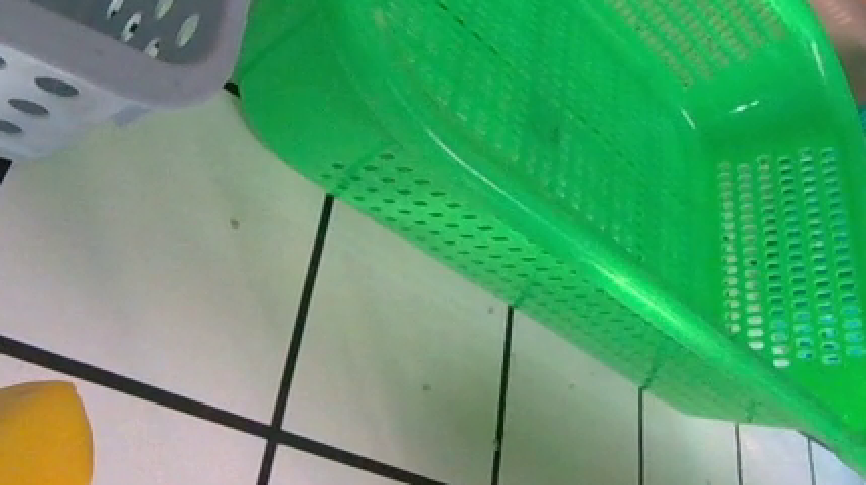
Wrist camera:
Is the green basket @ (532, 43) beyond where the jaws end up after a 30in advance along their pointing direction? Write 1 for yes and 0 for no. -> 0
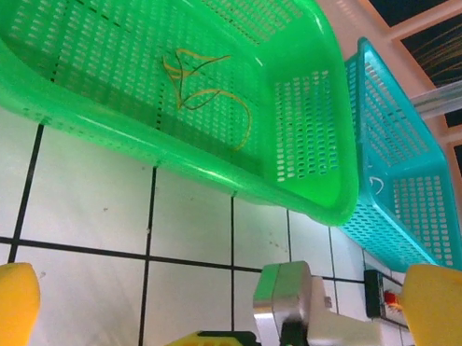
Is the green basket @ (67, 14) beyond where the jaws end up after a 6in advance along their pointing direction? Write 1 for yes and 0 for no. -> 1
